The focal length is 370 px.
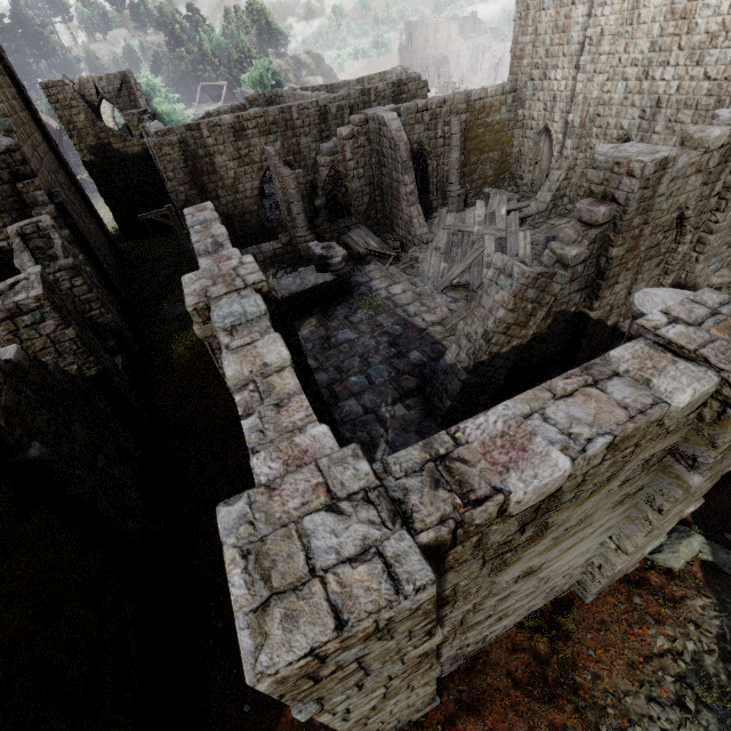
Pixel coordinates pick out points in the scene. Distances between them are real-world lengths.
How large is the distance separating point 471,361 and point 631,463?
6273mm

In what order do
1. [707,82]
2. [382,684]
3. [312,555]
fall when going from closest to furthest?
[312,555] < [382,684] < [707,82]

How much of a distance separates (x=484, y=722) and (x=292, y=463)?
640 cm

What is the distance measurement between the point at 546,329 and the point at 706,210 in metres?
6.09

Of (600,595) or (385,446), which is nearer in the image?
(600,595)

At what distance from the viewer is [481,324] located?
31.9 ft

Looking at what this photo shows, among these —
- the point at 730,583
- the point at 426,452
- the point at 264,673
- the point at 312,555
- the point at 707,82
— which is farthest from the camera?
the point at 707,82

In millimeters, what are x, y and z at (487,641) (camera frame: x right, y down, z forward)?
(2226, 5047, 6688)

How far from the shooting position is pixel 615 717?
5910 mm

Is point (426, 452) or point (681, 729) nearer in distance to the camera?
point (426, 452)

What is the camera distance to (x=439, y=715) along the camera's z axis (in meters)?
6.28

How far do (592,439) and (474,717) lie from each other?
6.09m

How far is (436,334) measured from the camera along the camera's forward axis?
14164 millimetres

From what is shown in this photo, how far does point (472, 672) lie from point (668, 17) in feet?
76.7

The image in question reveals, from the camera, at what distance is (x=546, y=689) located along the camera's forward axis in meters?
6.21

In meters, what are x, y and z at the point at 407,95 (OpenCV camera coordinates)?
(2.60, -16.83, 22.77)

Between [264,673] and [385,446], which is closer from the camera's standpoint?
[264,673]

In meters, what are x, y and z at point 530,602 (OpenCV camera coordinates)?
(2.70, 3.88, 5.98)

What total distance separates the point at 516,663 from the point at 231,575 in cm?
672

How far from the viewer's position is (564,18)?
1802 centimetres

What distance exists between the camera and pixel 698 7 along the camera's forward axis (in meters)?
13.8

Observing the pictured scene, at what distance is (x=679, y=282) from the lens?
1270 cm

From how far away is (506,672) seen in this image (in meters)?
6.56
